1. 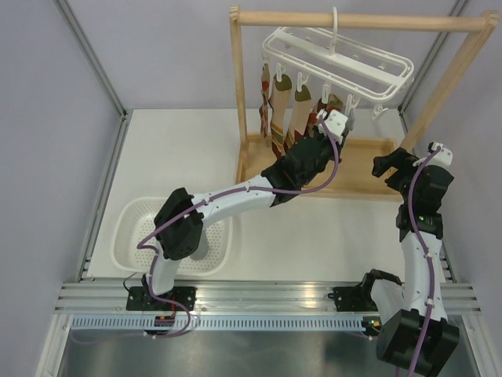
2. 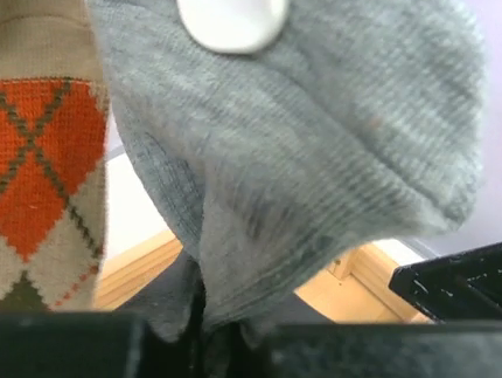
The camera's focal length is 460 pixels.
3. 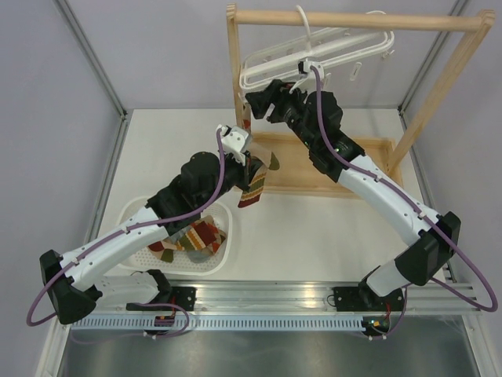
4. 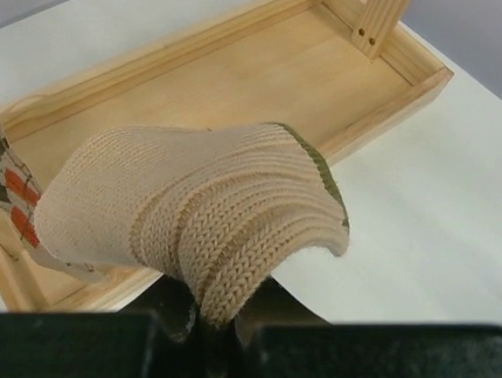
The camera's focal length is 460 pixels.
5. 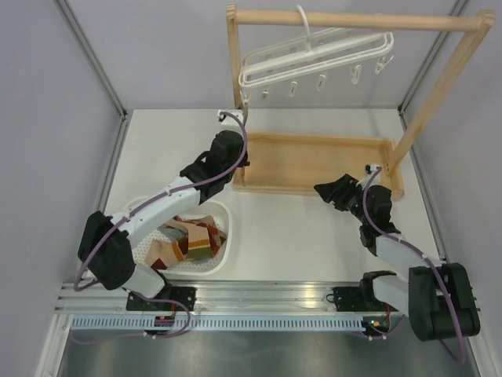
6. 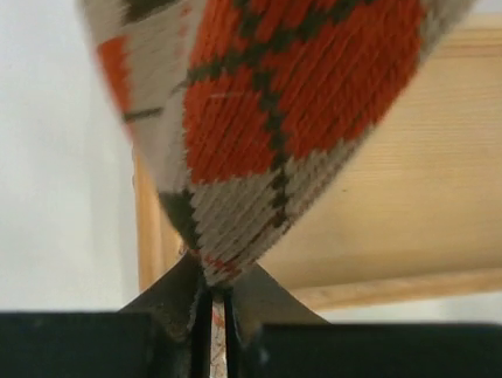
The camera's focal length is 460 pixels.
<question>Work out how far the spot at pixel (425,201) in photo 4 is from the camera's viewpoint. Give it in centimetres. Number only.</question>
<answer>55.4</answer>
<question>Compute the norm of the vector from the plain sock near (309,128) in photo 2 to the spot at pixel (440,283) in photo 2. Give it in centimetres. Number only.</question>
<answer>17.5</answer>
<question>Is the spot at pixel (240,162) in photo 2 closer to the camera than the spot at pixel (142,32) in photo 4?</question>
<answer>Yes.</answer>
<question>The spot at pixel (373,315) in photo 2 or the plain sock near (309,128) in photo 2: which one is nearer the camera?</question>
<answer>plain sock near (309,128) in photo 2</answer>
